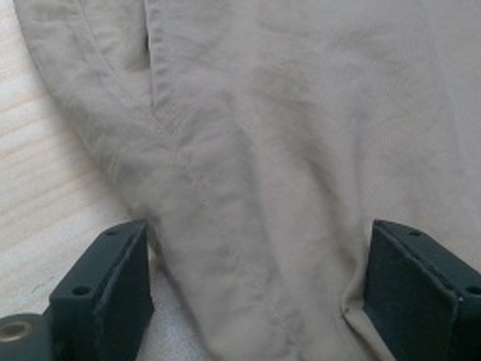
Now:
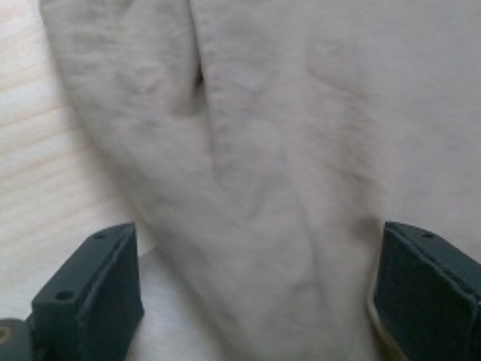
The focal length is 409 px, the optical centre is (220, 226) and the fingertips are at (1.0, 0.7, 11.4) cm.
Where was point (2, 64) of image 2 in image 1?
out of view
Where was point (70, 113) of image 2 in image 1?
[44, 104]
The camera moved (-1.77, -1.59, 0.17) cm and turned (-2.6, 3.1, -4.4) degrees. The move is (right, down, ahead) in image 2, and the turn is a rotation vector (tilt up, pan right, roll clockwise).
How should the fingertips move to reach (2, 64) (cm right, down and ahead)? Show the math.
Same point in image 1: out of view, so can't triangulate
Depth by eye ≈ 15.4 cm
Right of the camera = (x - centre x) * depth / focal length = (2 - 220) * 15.4 / 409 = -8.2 cm
Down from the camera = (y - centre y) * depth / focal length = (64 - 226) * 15.4 / 409 = -6.1 cm
From the fingertips = (right, down, depth) - fingertips = (-8.2, -6.1, 15.4) - (1.0, 0.7, 11.4) = (-9.2, -6.8, 4.0) cm
Between the fingers? no
